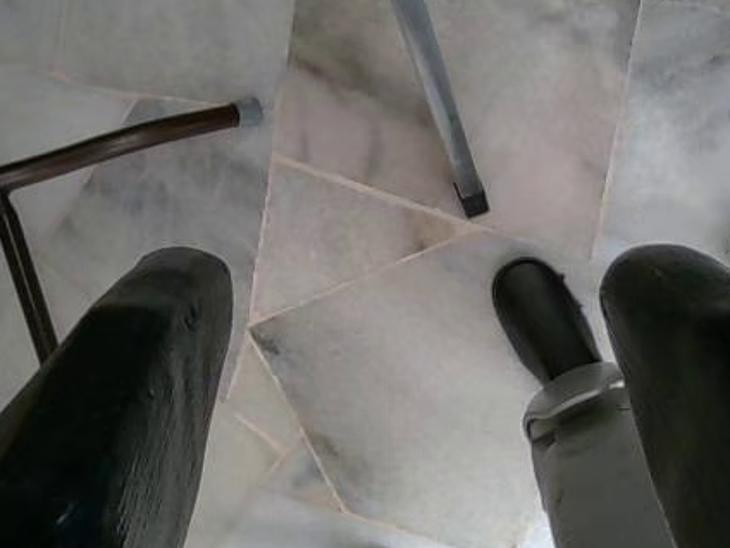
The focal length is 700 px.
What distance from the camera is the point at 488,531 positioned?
0.687 metres

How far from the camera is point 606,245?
25.30 inches

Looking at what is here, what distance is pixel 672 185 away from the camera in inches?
24.82

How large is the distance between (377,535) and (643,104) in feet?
1.563

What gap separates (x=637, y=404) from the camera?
9.8cm

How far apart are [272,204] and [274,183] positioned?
2.0 cm

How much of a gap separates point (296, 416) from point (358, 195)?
221 mm

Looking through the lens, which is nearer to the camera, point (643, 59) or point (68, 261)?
point (643, 59)

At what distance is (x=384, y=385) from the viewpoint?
0.678 meters

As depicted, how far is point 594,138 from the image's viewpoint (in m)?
0.631

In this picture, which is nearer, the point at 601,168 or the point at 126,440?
the point at 126,440

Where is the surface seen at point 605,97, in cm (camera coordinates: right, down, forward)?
(21.7, -15.9, 62.6)

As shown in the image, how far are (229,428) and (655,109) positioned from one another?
1.636ft

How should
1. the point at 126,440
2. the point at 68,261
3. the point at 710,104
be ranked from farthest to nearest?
the point at 68,261
the point at 710,104
the point at 126,440

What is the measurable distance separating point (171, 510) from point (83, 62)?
67.9cm

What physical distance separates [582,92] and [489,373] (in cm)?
27.2

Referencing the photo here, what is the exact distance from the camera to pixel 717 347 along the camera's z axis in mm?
76

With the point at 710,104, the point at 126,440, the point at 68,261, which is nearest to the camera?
the point at 126,440

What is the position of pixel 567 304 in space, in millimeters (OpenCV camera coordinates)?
(182, 27, 630)

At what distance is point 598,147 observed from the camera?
63.2 centimetres

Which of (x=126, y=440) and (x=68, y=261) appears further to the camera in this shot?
(x=68, y=261)

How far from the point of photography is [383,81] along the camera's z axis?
0.642 metres

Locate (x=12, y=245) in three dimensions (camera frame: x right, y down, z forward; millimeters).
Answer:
(-279, -23, 562)
